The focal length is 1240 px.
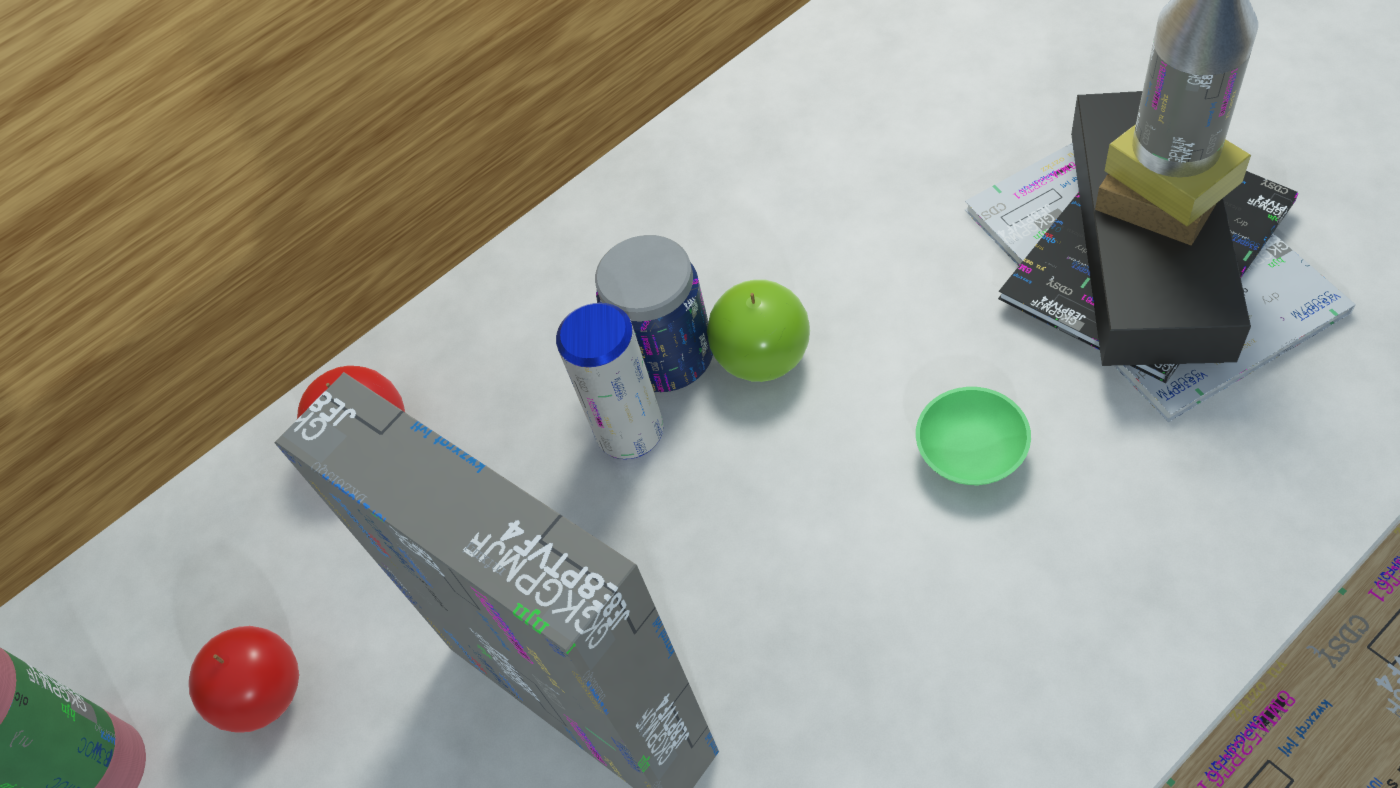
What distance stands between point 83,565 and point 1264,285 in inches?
36.29

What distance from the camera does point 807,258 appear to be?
1.014 meters

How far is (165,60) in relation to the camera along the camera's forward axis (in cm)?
113.0

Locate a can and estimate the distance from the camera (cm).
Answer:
(610, 379), 84.2 cm

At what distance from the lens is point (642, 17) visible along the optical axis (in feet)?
4.973

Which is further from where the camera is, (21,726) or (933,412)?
(933,412)

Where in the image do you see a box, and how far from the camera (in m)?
(1150, 269), 0.879 m

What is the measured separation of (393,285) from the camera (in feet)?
4.911

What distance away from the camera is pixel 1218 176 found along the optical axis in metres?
0.845

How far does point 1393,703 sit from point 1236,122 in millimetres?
992

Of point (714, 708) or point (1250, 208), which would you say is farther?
point (1250, 208)

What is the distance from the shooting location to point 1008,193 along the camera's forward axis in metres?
1.006

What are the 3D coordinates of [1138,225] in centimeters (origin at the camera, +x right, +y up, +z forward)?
(31.8, 12.2, 89.9)

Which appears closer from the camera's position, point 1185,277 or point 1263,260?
point 1185,277

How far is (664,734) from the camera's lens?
2.305 ft

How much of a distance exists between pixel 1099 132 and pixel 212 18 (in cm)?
79.0

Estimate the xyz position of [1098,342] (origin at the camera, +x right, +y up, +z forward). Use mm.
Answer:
(293, 38, 911)

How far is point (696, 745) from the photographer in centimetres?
76.0

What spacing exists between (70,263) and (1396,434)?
45.04 inches
